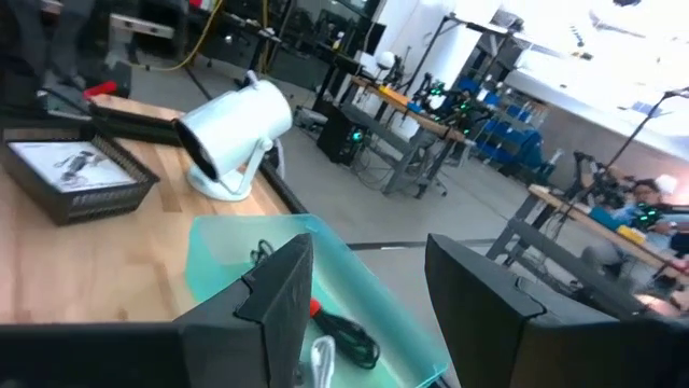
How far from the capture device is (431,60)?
14.382 ft

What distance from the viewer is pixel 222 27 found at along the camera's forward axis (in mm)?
3943

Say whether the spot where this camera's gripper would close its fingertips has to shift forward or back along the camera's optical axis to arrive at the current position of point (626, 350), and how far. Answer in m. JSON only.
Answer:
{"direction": "back", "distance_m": 0.067}

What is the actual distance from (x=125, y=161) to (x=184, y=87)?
334.2 centimetres

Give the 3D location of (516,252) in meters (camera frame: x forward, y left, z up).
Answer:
(2.862, -1.426, -0.500)

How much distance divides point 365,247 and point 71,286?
215.2 centimetres

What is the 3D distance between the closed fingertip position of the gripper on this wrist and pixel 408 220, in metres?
3.124

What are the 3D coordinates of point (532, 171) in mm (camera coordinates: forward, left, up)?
(4940, -2690, 278)

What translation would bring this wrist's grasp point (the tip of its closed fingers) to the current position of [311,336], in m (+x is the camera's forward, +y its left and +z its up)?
(0.271, 0.044, -0.139)

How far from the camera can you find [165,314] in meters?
0.330

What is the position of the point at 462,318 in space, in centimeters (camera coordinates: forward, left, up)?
(8.4, -2.9, -3.0)

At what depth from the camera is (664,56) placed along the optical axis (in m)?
4.090

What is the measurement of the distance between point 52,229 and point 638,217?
3148 millimetres

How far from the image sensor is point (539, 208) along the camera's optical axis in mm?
2758

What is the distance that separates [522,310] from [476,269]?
18mm

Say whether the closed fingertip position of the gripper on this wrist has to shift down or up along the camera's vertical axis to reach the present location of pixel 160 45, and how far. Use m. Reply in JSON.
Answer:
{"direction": "up", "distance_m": 0.150}

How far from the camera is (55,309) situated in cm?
28.8

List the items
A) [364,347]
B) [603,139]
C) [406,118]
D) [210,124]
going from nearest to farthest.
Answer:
[364,347]
[210,124]
[406,118]
[603,139]

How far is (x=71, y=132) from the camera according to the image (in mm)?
453

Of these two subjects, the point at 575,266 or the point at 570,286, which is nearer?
the point at 575,266

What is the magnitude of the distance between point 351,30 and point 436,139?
1.623 metres

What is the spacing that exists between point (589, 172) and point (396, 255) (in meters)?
1.633

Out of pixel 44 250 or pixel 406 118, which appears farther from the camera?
pixel 406 118

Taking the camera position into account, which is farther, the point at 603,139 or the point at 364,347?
the point at 603,139

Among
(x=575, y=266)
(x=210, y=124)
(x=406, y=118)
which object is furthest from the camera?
(x=406, y=118)

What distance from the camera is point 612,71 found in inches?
171.04

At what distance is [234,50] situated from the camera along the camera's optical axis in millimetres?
4132
